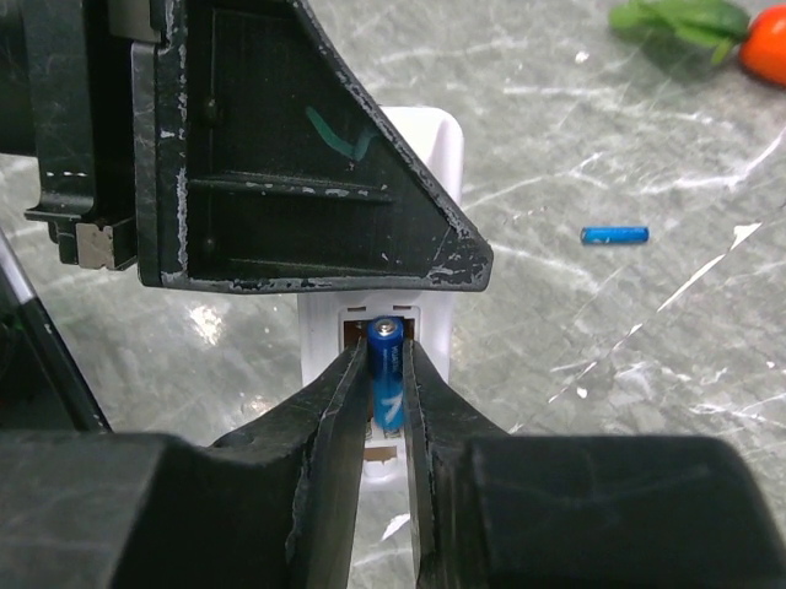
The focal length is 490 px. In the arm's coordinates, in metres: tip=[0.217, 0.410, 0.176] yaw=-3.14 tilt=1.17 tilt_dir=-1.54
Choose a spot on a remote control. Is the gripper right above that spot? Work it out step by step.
Remote control: pixel (437, 322)
Going straight down, the gripper lands at: (384, 351)
Gap right in the image ≈ 0.016 m
Gap up in the image ≈ 0.009 m
Image right, in the arm's axes = (cos(yaw), sin(yaw)) = (cos(-3.14), sin(-3.14)) = (-1.000, -0.002)
Image up, in the arm's axes = (-sin(yaw), cos(yaw)) = (0.002, -1.000)
Move = gap right × image right + gap up × image up = 0.016 × (-1.000, -0.002) + 0.009 × (0.002, -1.000) = (-0.016, -0.009) m
Target = tip + move = (0.217, 0.410) + (-0.016, -0.009) = (0.201, 0.401) m
Length of the move = √((-0.016)² + (-0.009)²) = 0.018 m
Lined up (within 0.02 m)? 0.018 < 0.02, so yes
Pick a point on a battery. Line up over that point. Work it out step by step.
Battery: pixel (385, 383)
Going straight down, the gripper lands at: (384, 351)
Gap right in the image ≈ 0.000 m
Gap up in the image ≈ -0.010 m
Image right, in the arm's axes = (cos(yaw), sin(yaw)) = (cos(-3.14), sin(-3.14)) = (-1.000, -0.002)
Image up, in the arm's axes = (-sin(yaw), cos(yaw)) = (0.002, -1.000)
Move = gap right × image right + gap up × image up = 0.000 × (-1.000, -0.002) + (-0.010) × (0.002, -1.000) = (0.000, 0.010) m
Target = tip + move = (0.217, 0.410) + (0.000, 0.010) = (0.217, 0.420) m
Length of the move = √(0.000² + 0.010²) = 0.010 m
Lined up before moving (within 0.02 m)? 0.010 < 0.02, so yes
